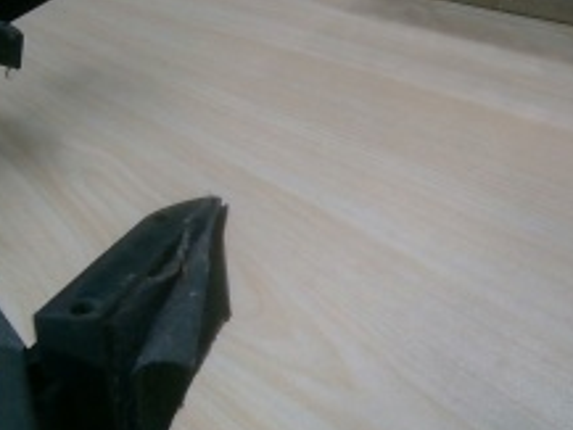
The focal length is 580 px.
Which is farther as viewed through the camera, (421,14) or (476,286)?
(421,14)

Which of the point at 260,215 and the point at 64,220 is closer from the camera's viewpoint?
the point at 260,215

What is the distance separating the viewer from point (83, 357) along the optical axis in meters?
0.069

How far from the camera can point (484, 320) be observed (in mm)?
172

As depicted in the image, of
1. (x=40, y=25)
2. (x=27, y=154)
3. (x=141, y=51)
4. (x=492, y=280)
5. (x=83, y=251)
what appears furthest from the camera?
(x=40, y=25)

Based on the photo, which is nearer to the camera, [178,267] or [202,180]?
[178,267]

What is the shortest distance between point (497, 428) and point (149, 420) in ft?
0.356

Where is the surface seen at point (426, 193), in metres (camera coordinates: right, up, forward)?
(0.054, 0.008, 0.216)

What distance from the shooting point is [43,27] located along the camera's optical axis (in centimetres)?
49.6

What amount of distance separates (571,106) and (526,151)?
3.1 cm

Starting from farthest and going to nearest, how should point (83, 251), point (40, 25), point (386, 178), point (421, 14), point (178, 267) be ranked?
1. point (40, 25)
2. point (421, 14)
3. point (83, 251)
4. point (386, 178)
5. point (178, 267)

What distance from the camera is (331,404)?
175 mm

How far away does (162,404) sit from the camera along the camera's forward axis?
0.257ft

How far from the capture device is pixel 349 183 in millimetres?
236

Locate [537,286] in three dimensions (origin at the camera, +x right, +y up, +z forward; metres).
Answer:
(0.079, -0.023, 0.171)

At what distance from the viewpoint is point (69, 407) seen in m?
0.072

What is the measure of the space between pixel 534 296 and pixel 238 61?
23.3 cm

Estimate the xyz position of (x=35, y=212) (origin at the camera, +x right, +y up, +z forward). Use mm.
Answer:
(-120, 2, 308)

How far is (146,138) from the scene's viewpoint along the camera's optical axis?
31.9 cm

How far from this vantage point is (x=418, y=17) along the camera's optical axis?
30.6cm

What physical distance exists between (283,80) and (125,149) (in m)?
0.090

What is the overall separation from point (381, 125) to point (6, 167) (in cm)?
21.8
